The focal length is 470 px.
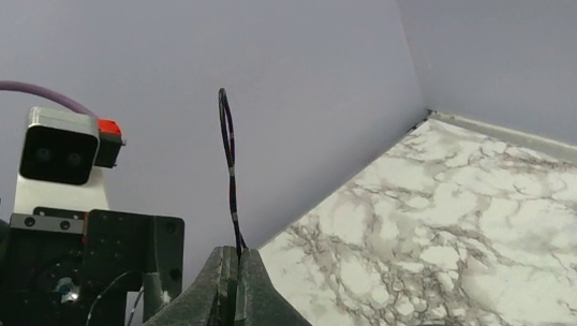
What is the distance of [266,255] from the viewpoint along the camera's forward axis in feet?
2.706

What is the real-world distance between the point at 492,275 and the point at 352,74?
44.1cm

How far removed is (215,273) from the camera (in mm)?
114

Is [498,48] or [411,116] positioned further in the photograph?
[411,116]

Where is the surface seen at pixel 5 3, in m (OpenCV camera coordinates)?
(-0.364, -0.205, 0.587)

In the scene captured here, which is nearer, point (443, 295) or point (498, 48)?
point (443, 295)

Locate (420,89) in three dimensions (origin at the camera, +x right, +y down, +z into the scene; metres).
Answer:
(0.270, -0.149, 0.989)

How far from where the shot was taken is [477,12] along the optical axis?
75.9 cm

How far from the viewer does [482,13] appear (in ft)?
2.464

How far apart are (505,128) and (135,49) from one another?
63.6cm

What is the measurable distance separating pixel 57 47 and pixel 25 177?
42.1 centimetres

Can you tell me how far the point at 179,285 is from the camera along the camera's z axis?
0.273 m

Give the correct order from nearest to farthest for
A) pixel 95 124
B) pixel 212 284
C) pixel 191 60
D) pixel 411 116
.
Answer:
1. pixel 212 284
2. pixel 95 124
3. pixel 191 60
4. pixel 411 116

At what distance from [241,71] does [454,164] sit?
15.58 inches

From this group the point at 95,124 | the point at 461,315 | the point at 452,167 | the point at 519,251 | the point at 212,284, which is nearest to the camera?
the point at 212,284

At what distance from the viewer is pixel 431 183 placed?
0.806m

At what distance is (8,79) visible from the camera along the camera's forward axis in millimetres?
611

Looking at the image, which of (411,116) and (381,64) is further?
(411,116)

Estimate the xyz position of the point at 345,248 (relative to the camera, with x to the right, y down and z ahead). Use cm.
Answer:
(9.3, 14.1, 76.5)

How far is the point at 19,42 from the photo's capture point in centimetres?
60.7

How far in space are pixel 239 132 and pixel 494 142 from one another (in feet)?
1.443

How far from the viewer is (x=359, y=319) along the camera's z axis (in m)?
0.645

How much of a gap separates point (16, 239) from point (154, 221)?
80 millimetres
